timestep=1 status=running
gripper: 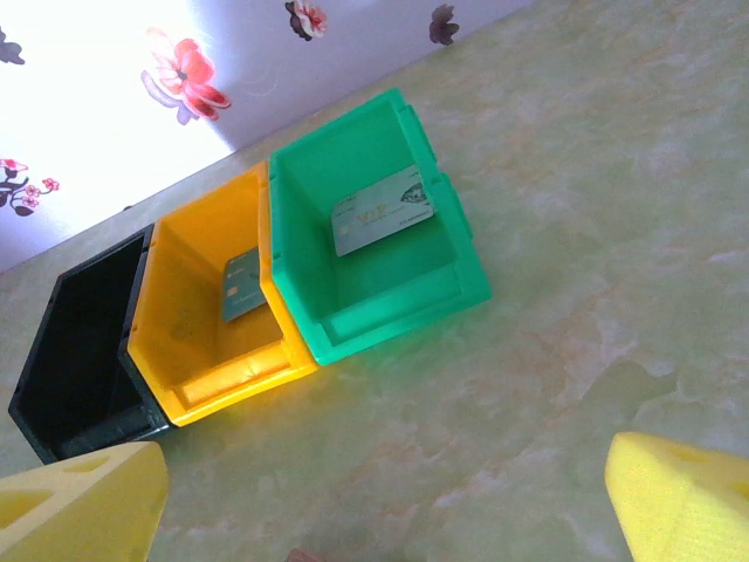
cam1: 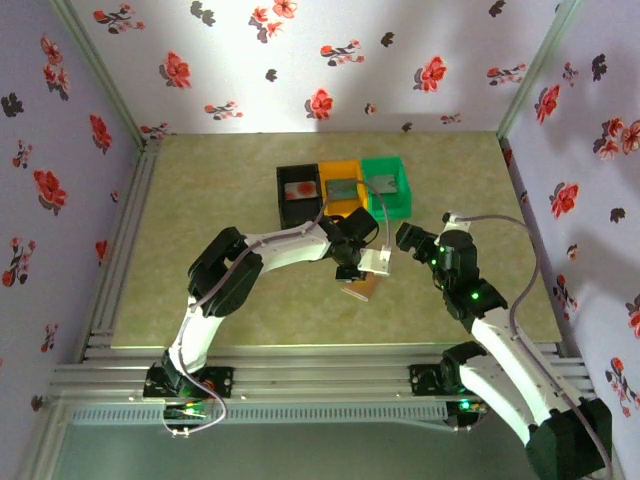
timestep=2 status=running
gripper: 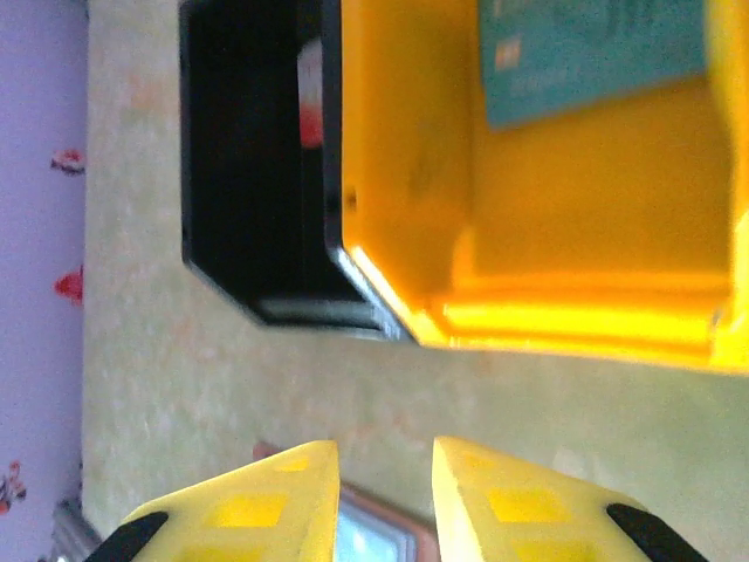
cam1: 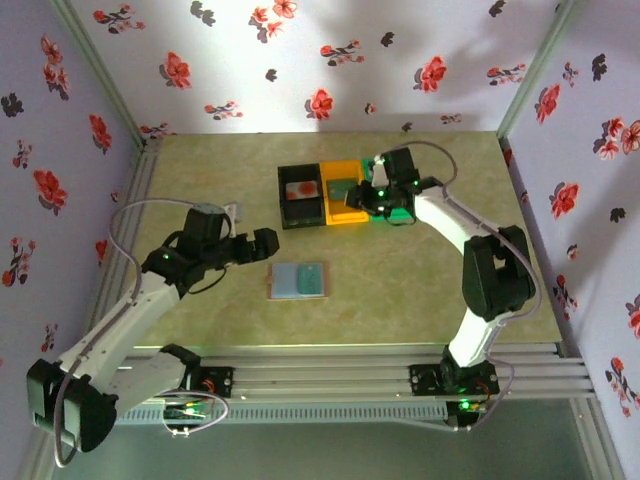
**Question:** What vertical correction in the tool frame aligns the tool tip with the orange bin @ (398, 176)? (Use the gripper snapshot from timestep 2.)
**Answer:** up by 3.5 cm

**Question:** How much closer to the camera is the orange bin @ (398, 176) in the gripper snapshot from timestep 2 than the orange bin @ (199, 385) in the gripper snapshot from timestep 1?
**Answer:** 14.1 cm

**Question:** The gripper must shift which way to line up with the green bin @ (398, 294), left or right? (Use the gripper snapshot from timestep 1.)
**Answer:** right

